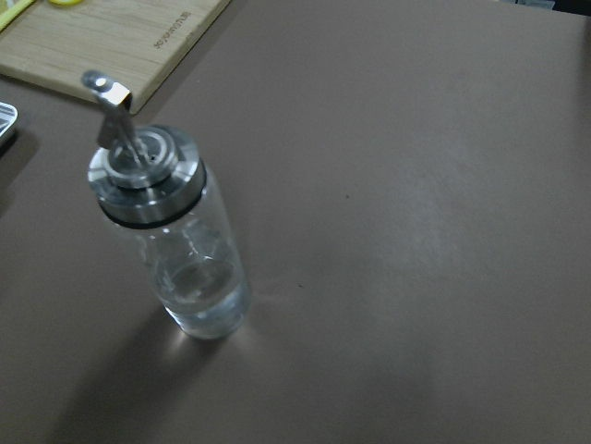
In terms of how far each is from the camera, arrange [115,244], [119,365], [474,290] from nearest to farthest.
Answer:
[119,365] < [474,290] < [115,244]

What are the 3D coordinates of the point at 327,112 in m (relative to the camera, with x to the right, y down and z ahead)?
(0.031, -0.109, 0.430)

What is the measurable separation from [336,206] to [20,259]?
268mm

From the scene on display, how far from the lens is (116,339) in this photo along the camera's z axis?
31.8cm

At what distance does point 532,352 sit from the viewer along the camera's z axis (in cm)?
31.0

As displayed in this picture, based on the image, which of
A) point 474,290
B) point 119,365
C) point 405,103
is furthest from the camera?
point 405,103

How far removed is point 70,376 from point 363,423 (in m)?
0.209

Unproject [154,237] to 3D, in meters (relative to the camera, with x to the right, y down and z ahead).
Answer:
(-0.072, 0.008, 0.215)

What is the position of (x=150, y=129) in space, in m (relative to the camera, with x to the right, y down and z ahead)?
(-0.070, -0.043, 0.205)

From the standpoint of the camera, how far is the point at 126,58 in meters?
0.457

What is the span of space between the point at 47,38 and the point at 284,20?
0.270 m

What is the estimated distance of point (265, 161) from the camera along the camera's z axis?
0.400 m

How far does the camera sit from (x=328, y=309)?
0.327 m

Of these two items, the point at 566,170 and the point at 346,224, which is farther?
the point at 566,170

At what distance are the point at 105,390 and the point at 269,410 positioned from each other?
0.381 ft

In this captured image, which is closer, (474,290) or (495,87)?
(474,290)

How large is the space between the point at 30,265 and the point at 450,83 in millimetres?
432

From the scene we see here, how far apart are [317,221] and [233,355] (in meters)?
0.129

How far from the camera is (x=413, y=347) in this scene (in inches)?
12.27

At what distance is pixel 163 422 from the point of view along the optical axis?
0.949 feet

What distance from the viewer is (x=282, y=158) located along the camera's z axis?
40.1 centimetres

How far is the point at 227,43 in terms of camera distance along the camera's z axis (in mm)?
491
